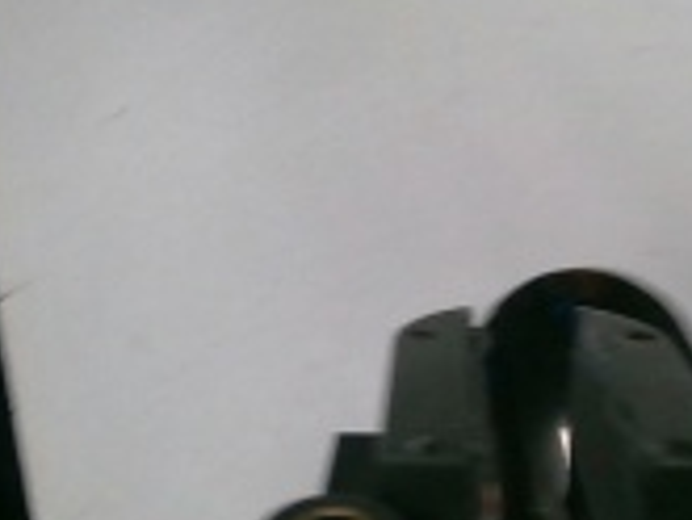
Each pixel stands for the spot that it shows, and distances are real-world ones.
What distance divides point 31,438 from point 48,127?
0.246 feet

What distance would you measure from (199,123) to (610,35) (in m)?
0.084

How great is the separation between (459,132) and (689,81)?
0.044 metres

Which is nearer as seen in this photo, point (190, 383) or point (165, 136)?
point (190, 383)

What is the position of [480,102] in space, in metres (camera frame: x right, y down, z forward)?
(0.026, -0.030, 0.176)

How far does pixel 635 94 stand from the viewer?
16.8cm

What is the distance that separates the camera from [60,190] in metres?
0.189

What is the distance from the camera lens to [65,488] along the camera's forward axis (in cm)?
14.7

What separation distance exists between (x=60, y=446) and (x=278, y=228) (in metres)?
0.053

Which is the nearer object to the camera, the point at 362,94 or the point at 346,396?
the point at 346,396

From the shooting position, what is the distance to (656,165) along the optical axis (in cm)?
15.7

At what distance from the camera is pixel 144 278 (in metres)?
0.170

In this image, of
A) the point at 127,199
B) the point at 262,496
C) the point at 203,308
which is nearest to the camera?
the point at 262,496

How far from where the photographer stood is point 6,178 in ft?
0.640

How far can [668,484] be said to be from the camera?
6.5cm

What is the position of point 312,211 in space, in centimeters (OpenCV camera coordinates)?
(-0.6, -0.9, 17.0)

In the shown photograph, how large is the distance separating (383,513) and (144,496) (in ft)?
0.282

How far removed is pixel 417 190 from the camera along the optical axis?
167 millimetres

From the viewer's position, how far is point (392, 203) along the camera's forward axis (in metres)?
0.166

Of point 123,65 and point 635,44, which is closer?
point 635,44

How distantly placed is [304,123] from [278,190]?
1.7cm

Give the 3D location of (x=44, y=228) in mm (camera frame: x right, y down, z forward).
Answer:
(-58, -6, 184)

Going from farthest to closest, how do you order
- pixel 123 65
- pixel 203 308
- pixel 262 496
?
pixel 123 65, pixel 203 308, pixel 262 496
